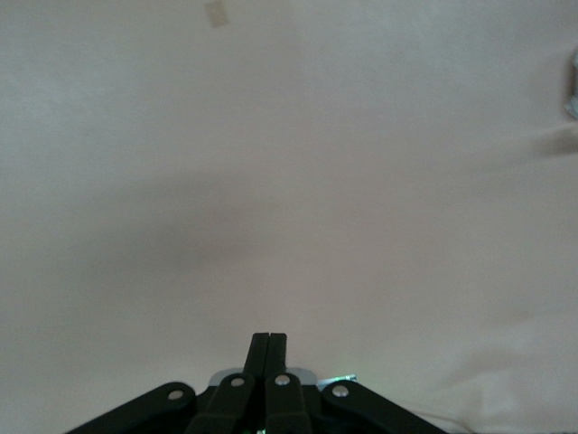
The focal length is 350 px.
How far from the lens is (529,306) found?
0.626 meters

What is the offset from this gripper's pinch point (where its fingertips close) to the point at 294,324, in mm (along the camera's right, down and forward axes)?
(16, 122, 460)

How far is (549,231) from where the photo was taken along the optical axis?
577 mm

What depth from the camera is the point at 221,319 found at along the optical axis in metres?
0.616

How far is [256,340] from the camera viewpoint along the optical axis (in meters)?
0.155

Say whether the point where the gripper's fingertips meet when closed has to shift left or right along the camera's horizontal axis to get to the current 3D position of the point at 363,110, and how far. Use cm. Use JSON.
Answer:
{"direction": "right", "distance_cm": 11.3}

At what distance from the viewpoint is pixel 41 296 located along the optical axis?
0.589m

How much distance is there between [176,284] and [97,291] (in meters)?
0.135

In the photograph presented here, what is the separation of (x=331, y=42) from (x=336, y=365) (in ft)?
1.802

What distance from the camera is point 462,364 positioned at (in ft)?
2.191

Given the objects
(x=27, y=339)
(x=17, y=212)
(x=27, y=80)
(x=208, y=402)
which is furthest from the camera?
(x=27, y=339)

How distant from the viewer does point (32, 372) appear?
642 millimetres

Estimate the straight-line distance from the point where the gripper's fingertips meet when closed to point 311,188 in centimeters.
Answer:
39.4

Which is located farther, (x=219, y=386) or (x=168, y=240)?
(x=168, y=240)

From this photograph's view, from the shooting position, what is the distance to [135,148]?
510 millimetres

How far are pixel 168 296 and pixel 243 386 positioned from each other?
20.63 inches

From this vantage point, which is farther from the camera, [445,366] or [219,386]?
[445,366]

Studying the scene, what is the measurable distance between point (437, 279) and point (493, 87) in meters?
0.313

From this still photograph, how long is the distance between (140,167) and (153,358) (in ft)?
1.160

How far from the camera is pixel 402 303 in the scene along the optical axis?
616mm

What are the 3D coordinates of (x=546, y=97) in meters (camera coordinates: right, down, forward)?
(0.370, -0.180, 0.504)

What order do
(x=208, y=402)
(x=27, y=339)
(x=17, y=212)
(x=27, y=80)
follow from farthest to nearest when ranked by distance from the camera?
(x=27, y=339), (x=17, y=212), (x=27, y=80), (x=208, y=402)

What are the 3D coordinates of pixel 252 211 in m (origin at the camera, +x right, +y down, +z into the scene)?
(-0.062, -0.015, 0.549)

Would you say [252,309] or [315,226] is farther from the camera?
[252,309]

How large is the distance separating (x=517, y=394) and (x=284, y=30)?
2.611ft

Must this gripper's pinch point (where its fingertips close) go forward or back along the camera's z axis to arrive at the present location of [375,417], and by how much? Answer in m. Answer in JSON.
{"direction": "back", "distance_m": 0.068}

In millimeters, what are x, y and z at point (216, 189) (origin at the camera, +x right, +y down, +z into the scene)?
(-115, -48, 536)
